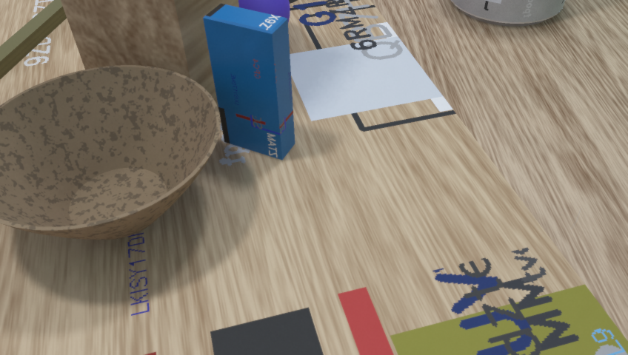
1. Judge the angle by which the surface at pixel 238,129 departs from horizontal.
90°
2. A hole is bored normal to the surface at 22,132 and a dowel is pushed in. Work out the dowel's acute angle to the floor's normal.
55°
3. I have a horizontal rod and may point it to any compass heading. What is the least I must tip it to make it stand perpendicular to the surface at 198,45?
0°
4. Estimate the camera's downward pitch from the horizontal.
44°
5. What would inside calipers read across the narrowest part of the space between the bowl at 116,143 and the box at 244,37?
0.3 inches
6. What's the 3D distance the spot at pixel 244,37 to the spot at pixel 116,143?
3.2 inches
